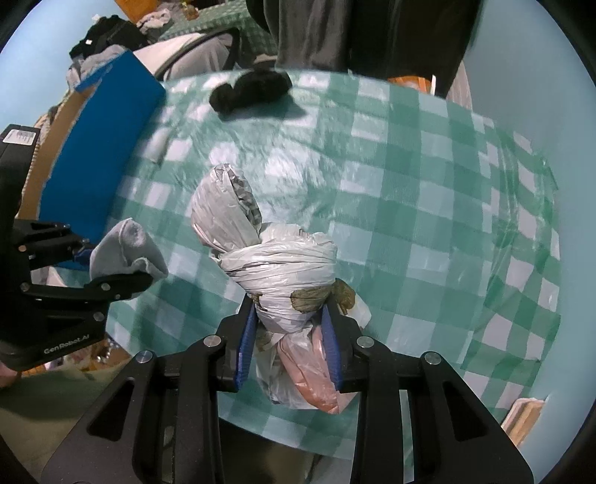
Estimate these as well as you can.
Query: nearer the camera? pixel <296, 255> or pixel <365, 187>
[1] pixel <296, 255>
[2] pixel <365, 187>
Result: 1
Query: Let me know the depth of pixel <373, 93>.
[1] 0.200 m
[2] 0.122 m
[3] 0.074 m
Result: 1
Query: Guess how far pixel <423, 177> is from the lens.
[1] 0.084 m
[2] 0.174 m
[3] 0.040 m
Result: 2
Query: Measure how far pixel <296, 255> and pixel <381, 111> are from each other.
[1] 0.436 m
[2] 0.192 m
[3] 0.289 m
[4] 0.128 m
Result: 2
